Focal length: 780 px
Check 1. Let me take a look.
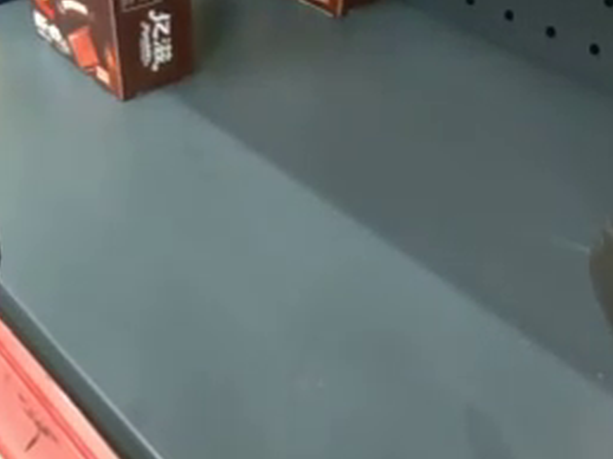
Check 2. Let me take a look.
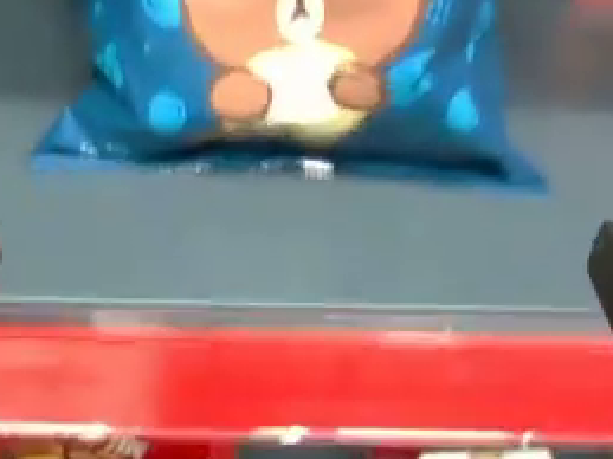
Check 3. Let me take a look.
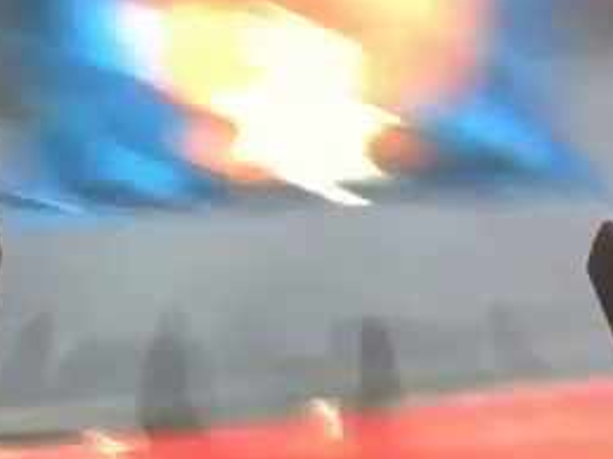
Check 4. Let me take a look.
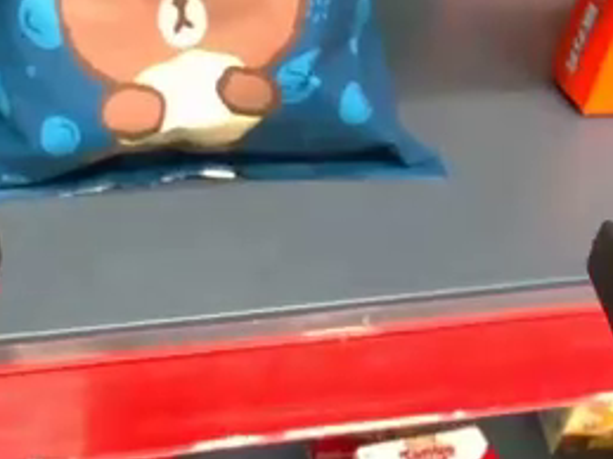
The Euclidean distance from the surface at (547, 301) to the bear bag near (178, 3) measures one hundred seventy-one millimetres.
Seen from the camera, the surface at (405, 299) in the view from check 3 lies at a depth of two hundred fifty-six millimetres.
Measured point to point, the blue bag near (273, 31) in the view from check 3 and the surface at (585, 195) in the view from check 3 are one hundred twenty-nine millimetres apart.
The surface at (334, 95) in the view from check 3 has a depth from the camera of two hundred fifty millimetres.
